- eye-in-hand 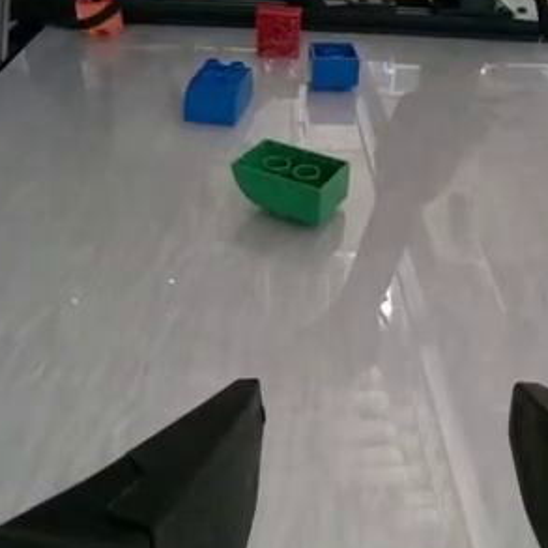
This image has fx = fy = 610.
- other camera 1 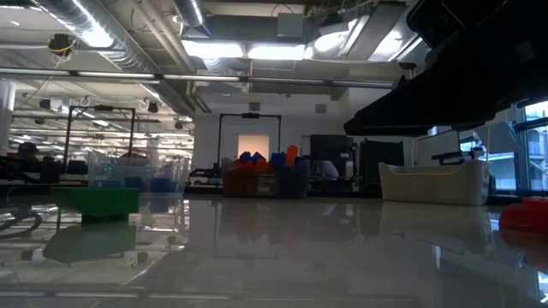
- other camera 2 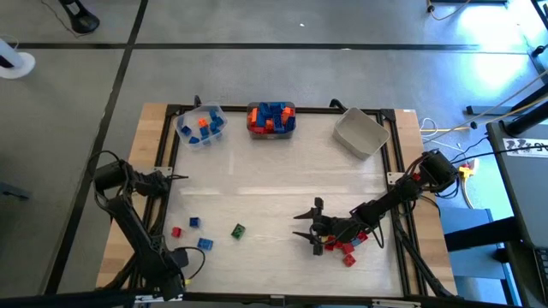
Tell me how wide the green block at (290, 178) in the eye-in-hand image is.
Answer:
Roughly 35 mm
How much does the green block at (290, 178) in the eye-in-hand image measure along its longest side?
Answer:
Roughly 55 mm
